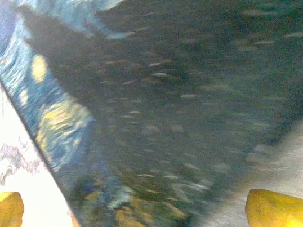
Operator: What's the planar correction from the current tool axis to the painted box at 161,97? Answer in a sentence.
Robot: That's 0.8 centimeters right and 5.0 centimeters up.
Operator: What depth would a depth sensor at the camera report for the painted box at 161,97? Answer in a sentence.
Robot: I'd say 6.4 centimeters.
